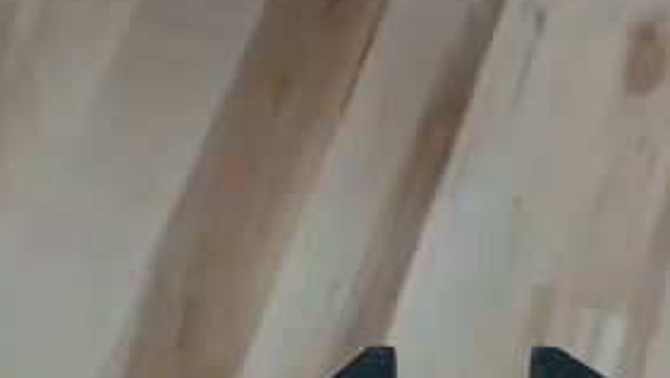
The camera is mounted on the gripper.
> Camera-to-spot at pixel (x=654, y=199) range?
approx. 0.307 meters
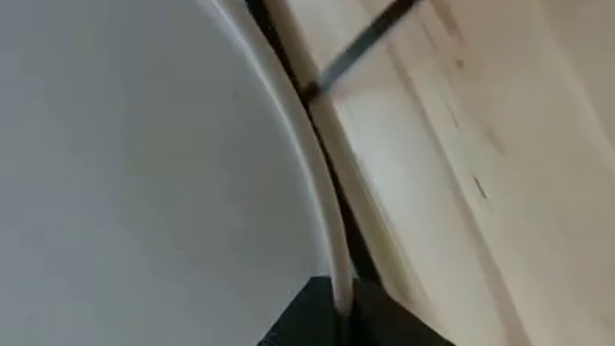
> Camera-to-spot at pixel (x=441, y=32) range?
approx. 0.316 meters
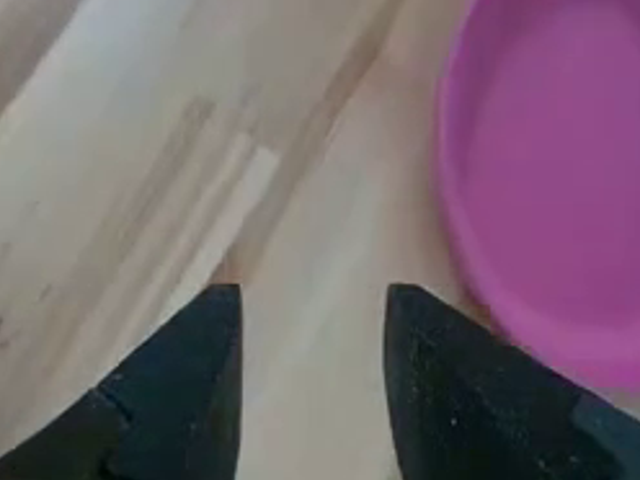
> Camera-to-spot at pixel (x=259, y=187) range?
approx. 0.299 meters
